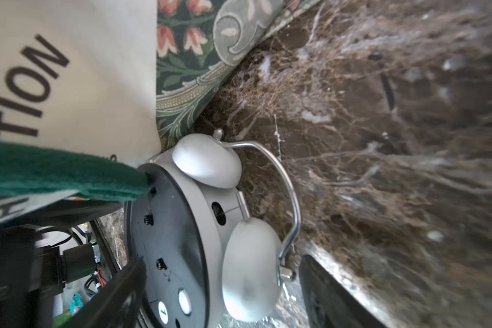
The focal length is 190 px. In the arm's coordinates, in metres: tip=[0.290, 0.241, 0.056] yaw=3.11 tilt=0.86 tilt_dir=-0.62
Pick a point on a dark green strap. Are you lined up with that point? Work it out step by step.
Dark green strap: at (4, 169)
Where the gripper would land if lowered straight down: (223, 265)
Offset right in the picture ≈ -0.027 m
Offset up in the picture ≈ 0.048 m
Picture right, in the arm's axes = (cos(yaw), sin(yaw)) = (cos(3.11), sin(3.11)) = (-1.000, 0.032)
Picture up, in the arm's axes = (-sin(yaw), cos(yaw)) = (-0.032, -1.000)
Move = offset right × picture right + offset up × picture up = -0.027 × (-1.000, 0.032) + 0.048 × (-0.032, -1.000) = (0.025, -0.049) m
New position = tip + move = (0.290, 0.241) + (0.025, -0.049) = (0.315, 0.192) m
Distance to move = √(0.025² + (-0.049)²) = 0.055 m
Lined up (within 0.02 m)? 0.055 ≥ 0.02, so no
